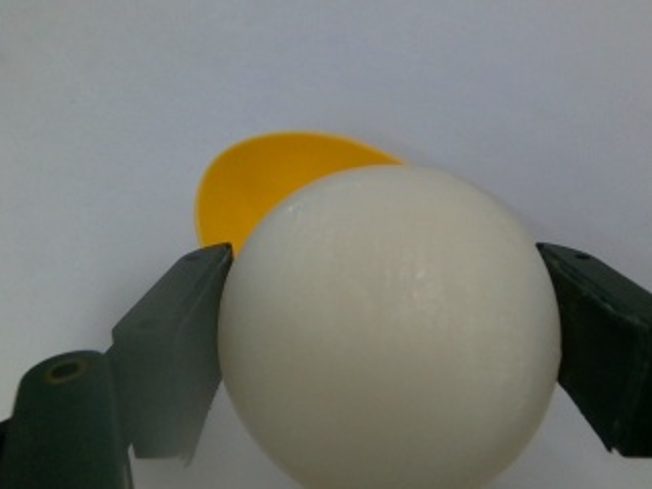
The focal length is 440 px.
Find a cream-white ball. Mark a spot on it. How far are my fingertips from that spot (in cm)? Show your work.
Where the fingertips would meet: pixel (378, 270), depth ≈ 11.2 cm
Cream-white ball: pixel (390, 324), depth ≈ 7.1 cm
Ahead = object depth − fingertip depth = 7.1 − 11.2 = -4.1 cm
Right of the fingertips ≈ -0.1 cm
Down from the fingertips ≈ 0.6 cm
Total distance = √(ahead² + right² + down²) = √((-4.1)² + (-0.1)² + 0.6²) = 4.1 cm
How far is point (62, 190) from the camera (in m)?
0.235
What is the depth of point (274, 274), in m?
0.077
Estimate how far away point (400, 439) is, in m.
0.070
